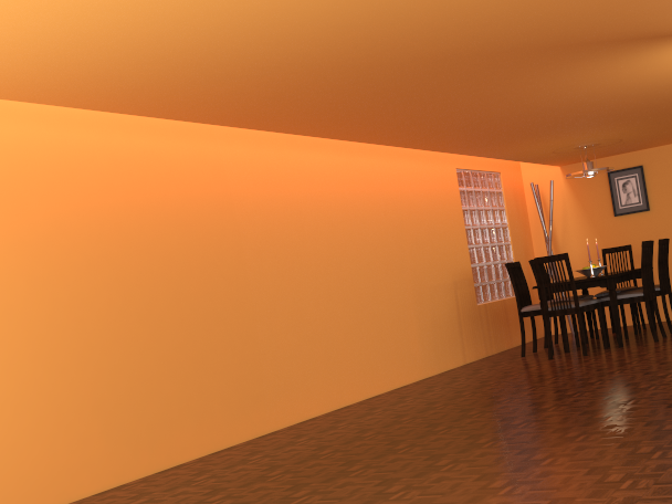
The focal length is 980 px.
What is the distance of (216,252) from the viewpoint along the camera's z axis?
224 inches

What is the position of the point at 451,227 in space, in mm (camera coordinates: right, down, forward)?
(1005, -216, 8477)

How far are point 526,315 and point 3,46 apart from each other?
18.3ft

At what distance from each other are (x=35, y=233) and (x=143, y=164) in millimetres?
855

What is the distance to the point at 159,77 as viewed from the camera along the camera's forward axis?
4.03 m

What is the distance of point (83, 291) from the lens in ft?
15.8

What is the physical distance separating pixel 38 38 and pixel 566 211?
7.44 m

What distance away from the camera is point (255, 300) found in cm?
594

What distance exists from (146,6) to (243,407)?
306 centimetres

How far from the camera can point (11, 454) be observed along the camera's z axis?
14.2ft

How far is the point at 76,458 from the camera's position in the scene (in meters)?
4.61

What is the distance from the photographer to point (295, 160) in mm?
6549

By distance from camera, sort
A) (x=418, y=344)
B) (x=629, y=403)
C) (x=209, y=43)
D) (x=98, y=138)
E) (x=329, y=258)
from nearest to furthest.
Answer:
(x=209, y=43) → (x=629, y=403) → (x=98, y=138) → (x=329, y=258) → (x=418, y=344)

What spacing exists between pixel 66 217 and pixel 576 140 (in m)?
4.66

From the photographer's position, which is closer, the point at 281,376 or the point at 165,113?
the point at 165,113

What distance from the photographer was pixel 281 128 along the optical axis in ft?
18.2

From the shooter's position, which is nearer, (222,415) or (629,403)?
(629,403)

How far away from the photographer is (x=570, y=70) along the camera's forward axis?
198 inches

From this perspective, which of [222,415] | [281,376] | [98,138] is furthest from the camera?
[281,376]

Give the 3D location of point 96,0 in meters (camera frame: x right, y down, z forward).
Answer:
(-0.71, -0.75, 3.00)

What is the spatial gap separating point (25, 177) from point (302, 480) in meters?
1.88

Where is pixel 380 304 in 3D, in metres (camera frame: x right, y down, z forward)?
(0.33, 0.39, 7.22)

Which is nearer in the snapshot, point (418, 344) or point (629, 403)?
point (629, 403)
